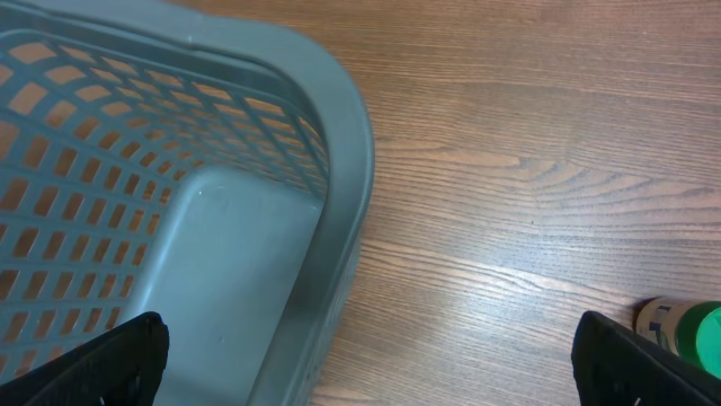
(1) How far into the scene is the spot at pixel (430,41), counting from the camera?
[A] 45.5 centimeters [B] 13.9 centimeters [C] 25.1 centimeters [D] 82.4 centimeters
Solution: [A]
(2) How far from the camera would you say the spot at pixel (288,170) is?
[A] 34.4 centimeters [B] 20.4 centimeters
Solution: [A]
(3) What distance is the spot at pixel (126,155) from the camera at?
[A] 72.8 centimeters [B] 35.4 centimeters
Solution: [B]
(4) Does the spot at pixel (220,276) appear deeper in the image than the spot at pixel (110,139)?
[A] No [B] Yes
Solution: [B]
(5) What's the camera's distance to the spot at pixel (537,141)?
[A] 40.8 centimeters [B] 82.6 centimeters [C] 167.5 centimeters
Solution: [A]
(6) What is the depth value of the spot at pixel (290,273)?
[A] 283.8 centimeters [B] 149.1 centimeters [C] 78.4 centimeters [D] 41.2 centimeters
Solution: [D]
